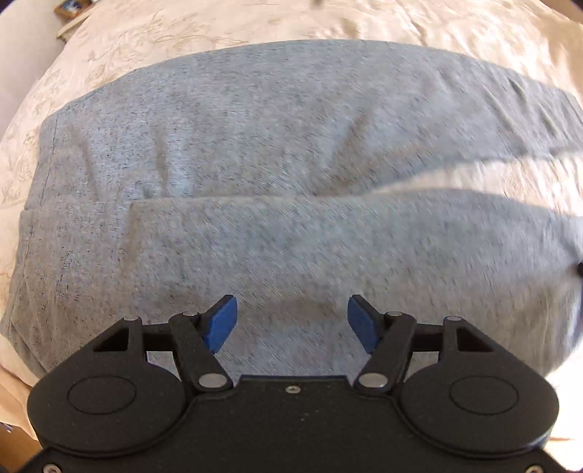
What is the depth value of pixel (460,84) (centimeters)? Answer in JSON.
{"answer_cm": 21.6}
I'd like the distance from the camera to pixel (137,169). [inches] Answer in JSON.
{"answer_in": 8.8}
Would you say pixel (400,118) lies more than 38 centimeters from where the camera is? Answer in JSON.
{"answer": false}
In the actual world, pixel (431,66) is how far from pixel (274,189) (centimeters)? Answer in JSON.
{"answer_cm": 22.8}
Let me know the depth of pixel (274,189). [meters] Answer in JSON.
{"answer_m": 0.209}
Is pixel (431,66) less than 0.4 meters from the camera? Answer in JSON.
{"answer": true}
